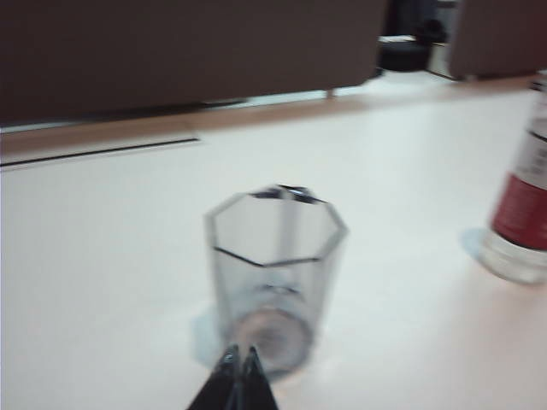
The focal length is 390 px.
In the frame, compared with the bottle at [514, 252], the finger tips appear lower.
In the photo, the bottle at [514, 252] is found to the right of the gripper.
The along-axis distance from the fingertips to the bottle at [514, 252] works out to 207 millimeters.
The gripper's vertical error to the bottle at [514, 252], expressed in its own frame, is 115 millimeters down.
